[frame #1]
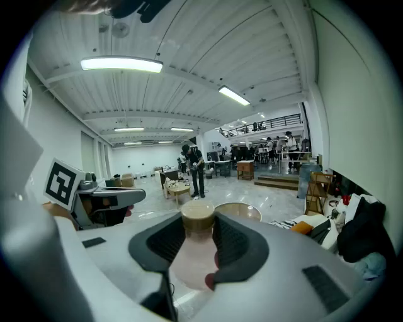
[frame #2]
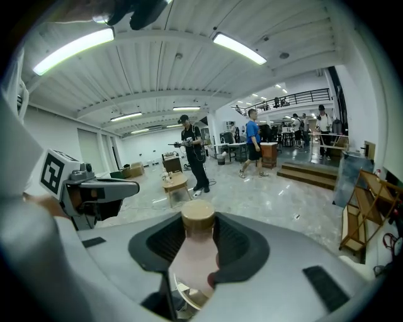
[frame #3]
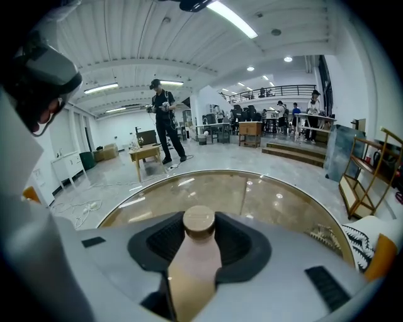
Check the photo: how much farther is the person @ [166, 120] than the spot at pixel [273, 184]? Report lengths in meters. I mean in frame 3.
1.36 m
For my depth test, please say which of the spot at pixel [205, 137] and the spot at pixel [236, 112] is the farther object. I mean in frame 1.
the spot at pixel [205, 137]
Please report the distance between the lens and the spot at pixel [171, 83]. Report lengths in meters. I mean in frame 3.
2.72 m
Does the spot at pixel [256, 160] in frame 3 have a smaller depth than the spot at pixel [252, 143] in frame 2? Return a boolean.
true
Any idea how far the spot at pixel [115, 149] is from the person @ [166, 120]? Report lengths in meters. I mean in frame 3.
3.80 m
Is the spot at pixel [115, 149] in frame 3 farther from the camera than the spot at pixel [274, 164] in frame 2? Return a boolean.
true
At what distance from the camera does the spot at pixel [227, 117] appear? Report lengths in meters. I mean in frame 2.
4.82 m
